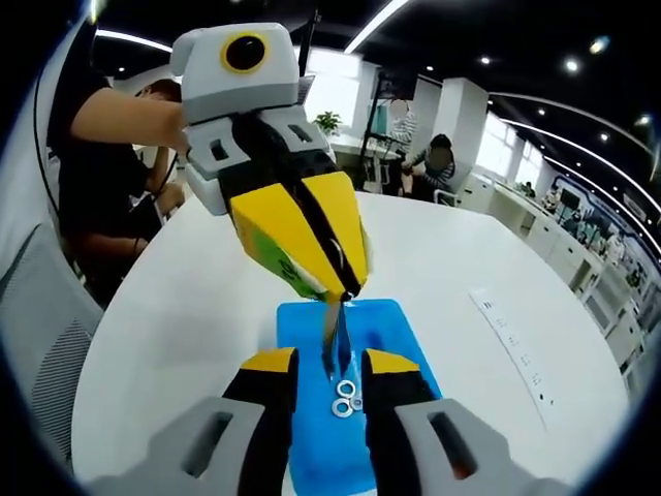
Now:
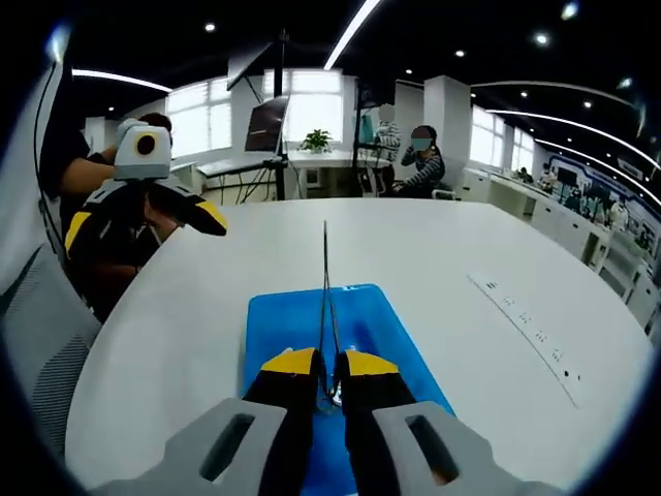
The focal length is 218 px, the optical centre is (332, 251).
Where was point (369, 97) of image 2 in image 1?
[388, 88]
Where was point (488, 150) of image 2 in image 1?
[495, 158]
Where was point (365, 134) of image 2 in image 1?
[378, 125]
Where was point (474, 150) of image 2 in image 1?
[481, 155]
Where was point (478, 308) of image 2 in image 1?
[475, 327]
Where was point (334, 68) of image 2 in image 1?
[355, 53]
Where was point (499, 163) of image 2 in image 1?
[504, 173]
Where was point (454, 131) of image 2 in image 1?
[466, 135]
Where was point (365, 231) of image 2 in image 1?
[376, 233]
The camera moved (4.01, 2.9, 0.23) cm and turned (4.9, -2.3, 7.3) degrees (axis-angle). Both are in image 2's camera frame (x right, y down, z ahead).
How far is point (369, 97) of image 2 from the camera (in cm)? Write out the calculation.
Match in image 1: (388, 88)
Lens distortion: too large to triangulate
Depth: about 146.5 cm
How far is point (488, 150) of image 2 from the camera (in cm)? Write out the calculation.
Match in image 1: (495, 158)
Lens distortion: too large to triangulate
Depth: about 369.4 cm
